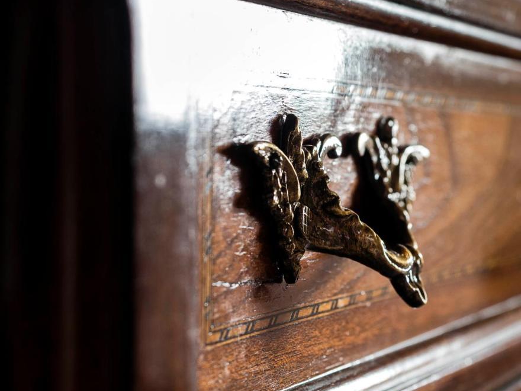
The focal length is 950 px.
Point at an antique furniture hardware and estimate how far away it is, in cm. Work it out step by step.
Position in the image: (327, 213)
Endpoints: (256, 142), (422, 261)
Apparent size = sqrt((422 - 256)**2 + (261 - 142)**2) = 204 px
Actual size ~ 8.3 cm
Distance = focal length * actual size / apparent size = 950 * 8.3 / 204 = 38.7 cm
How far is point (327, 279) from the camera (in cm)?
41.8
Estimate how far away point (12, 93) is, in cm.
36.6
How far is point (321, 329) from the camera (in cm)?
41.9
